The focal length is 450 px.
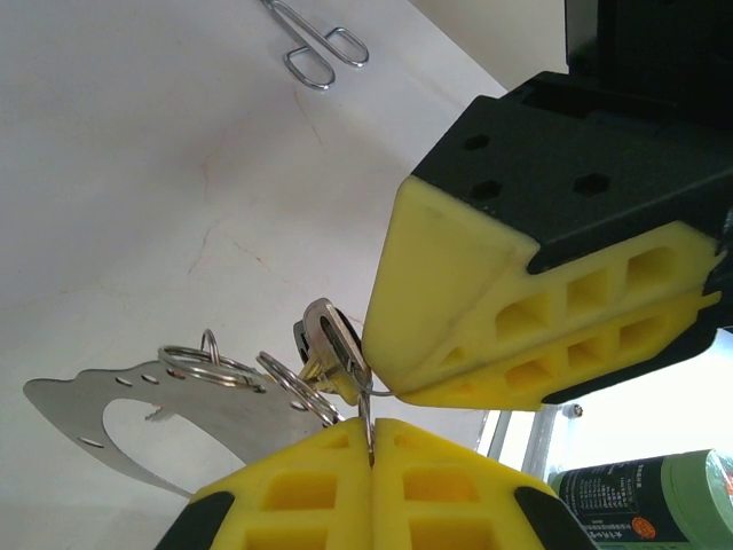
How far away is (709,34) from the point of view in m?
0.078

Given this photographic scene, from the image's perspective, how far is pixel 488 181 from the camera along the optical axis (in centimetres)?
8.2

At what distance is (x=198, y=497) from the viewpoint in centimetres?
6.5

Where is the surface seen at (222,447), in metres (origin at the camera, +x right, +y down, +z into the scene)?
(-0.074, 0.088, 0.229)

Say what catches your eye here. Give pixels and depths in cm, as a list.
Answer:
- key (330,345): 10.1 cm

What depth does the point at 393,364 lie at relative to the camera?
0.280ft

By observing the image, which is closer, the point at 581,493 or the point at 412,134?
the point at 581,493

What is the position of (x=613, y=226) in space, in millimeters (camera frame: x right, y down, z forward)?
(38, -7, 68)

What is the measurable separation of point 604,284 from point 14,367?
0.241 meters

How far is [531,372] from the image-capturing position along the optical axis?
9.5 cm

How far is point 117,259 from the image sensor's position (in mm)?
247

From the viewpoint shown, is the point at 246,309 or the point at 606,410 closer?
the point at 246,309

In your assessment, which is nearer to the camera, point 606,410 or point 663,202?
point 663,202

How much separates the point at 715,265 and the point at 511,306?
0.037 metres

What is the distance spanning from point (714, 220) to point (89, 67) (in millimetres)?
351

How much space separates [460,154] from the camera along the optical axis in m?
0.091

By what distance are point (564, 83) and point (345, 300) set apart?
0.221 metres

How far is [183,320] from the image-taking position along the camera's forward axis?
249mm
